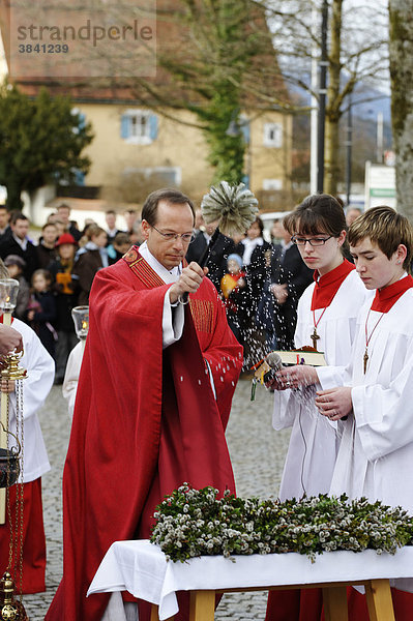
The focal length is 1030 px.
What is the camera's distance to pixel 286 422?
5184mm

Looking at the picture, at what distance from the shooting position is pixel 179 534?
3.53 m

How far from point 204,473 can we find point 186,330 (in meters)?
0.63

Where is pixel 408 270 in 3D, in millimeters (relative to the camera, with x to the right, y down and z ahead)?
(920, -182, 4699)

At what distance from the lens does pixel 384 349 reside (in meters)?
4.38

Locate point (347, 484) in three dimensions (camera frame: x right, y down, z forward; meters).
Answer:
(0.62, 0.77, 4.55)

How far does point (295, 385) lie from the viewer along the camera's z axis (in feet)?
15.9

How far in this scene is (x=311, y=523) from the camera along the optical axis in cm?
375

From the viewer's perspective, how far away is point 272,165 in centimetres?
4475

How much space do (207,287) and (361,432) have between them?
121cm

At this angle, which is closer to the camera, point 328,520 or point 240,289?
point 328,520

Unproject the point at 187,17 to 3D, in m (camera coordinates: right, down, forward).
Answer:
(-0.45, -7.06, 24.83)

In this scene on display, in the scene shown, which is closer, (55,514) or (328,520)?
(328,520)

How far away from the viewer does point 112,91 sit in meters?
45.3

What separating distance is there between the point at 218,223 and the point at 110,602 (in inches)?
71.0

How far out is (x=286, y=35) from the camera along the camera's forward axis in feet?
65.4

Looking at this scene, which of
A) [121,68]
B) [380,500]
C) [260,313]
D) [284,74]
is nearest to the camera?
[380,500]

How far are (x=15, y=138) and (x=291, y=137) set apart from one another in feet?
35.0

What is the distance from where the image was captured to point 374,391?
169 inches

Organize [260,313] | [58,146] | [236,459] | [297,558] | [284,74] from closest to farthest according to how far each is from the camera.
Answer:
[297,558] < [260,313] < [236,459] < [284,74] < [58,146]

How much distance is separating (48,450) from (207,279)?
551cm

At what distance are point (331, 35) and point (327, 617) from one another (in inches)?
695
